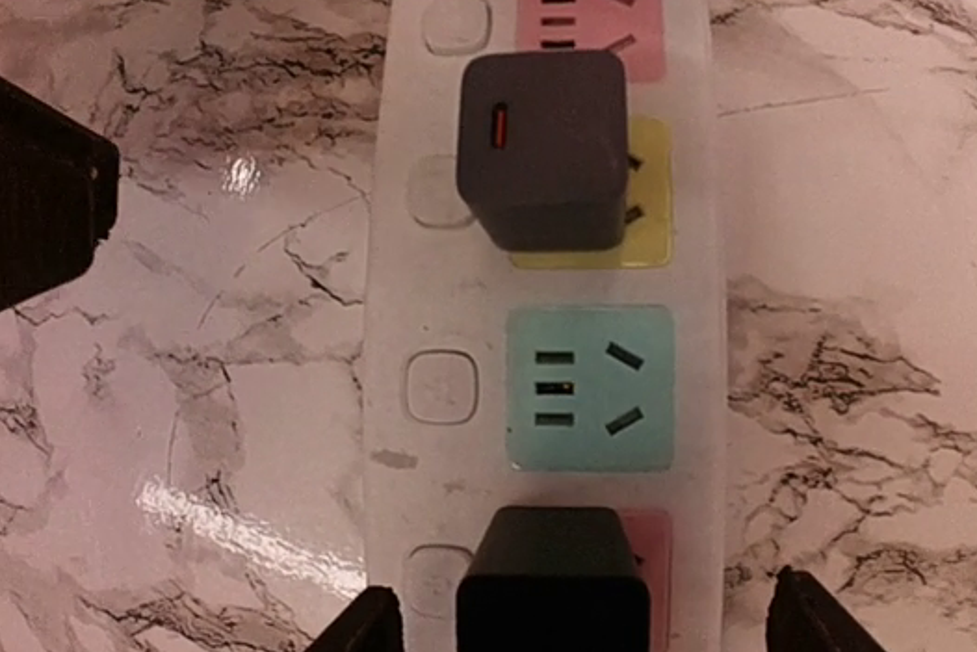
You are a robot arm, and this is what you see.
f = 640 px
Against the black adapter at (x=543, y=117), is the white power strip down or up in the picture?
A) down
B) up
A
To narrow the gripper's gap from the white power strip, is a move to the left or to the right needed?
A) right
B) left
B
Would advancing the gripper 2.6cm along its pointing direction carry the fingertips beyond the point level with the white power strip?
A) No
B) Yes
A
